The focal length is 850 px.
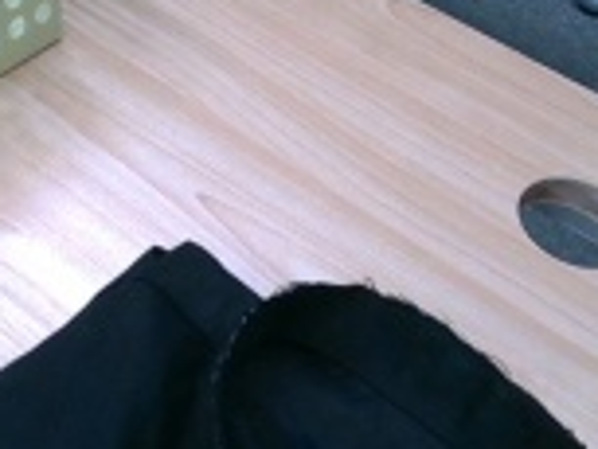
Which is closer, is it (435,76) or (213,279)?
(213,279)

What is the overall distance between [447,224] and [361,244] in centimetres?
3.9

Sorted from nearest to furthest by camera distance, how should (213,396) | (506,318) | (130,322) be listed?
(213,396) < (130,322) < (506,318)

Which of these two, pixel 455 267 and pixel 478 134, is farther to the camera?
pixel 478 134

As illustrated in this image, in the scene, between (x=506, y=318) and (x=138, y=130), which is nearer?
(x=506, y=318)

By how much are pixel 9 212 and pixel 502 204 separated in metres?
0.20

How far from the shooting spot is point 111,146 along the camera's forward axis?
0.35 m

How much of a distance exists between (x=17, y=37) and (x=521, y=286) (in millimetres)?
236

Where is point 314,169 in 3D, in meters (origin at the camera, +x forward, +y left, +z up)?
(0.361, -0.006, 0.023)

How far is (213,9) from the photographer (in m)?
0.42

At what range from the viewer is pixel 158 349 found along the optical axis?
0.26 meters

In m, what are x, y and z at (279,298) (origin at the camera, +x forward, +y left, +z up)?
(0.262, 0.006, -0.023)

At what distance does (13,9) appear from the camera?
351 mm

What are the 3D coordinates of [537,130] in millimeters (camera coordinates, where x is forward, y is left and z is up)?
(397, -109, 43)

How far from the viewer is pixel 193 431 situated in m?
0.25

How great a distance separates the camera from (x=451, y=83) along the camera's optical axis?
0.41 m

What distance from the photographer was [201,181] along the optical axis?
347mm

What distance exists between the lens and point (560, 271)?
1.133 ft

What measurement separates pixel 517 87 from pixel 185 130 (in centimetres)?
16.4

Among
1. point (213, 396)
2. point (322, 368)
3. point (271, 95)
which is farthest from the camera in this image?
point (271, 95)

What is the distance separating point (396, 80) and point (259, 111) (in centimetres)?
7.1

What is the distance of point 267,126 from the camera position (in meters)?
0.37

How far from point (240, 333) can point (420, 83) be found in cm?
20.1
